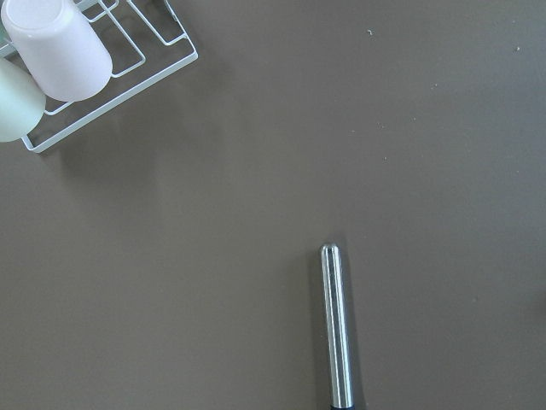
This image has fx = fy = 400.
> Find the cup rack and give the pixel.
(x=158, y=76)
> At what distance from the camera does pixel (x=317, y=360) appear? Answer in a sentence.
It's about 44.6cm away.
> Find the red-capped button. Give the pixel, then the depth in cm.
The camera can't see the red-capped button from here.
